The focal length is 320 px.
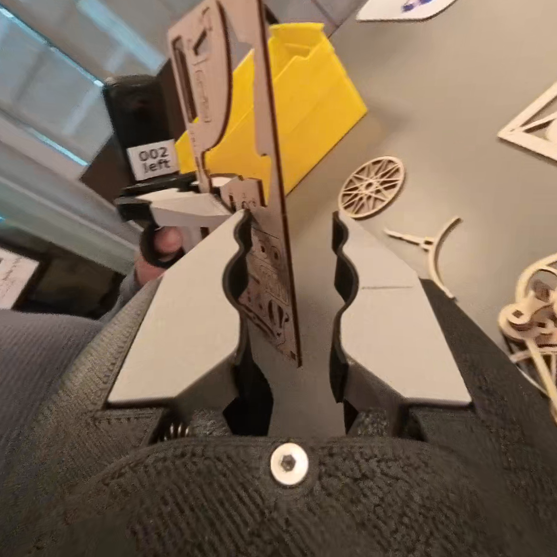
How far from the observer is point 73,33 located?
2196 mm

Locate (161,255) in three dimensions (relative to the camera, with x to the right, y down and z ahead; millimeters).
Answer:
(-82, -18, 229)

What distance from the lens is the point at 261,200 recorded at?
140 millimetres

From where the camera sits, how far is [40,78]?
2.380m

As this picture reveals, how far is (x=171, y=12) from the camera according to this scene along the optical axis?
84.32 inches

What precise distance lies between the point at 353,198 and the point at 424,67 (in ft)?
0.534

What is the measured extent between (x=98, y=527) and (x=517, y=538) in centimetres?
5.7

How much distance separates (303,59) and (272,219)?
0.758ft

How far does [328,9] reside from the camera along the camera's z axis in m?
2.151

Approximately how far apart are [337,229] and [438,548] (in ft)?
0.311

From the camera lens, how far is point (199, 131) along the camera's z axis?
0.163 meters

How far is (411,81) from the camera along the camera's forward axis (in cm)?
30.2

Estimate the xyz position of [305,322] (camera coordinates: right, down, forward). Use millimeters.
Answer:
(23, 34, 265)

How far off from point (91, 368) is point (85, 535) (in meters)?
0.033

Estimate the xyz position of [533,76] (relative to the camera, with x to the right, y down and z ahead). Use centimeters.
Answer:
(18.2, -14.5, 20.4)

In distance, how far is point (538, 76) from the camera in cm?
20.2

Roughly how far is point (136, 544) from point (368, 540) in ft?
0.101

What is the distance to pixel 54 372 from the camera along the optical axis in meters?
0.228
